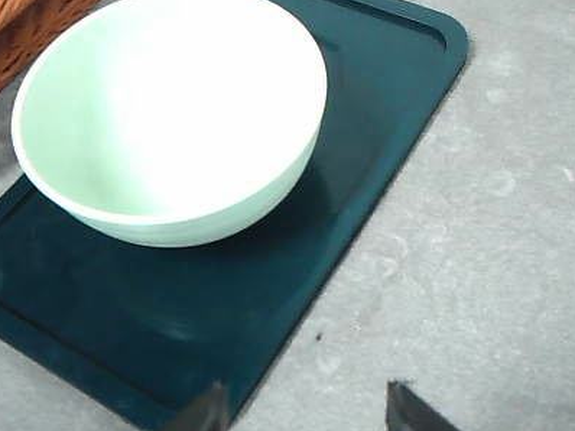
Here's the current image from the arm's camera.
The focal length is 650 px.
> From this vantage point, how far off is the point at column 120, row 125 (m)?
Roughly 0.326 metres.
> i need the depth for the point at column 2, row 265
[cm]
About 31.5 centimetres from the camera.
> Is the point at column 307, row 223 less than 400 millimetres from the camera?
yes
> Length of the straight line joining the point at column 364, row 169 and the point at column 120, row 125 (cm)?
I'd say 12.2 centimetres.
